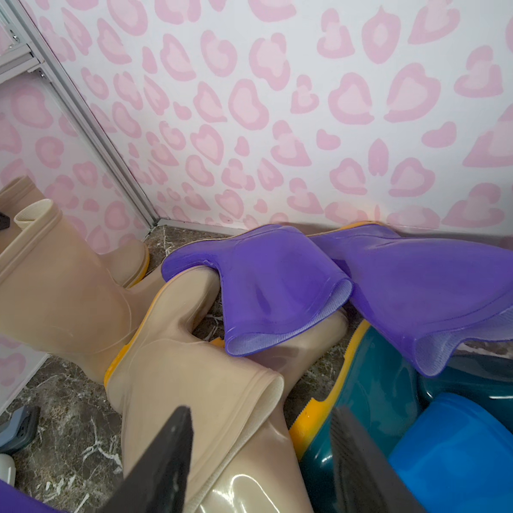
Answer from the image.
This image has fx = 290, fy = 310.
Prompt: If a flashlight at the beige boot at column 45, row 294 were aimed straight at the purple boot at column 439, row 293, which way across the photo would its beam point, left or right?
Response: Right.

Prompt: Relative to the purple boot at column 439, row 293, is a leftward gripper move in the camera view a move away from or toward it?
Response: Away from.

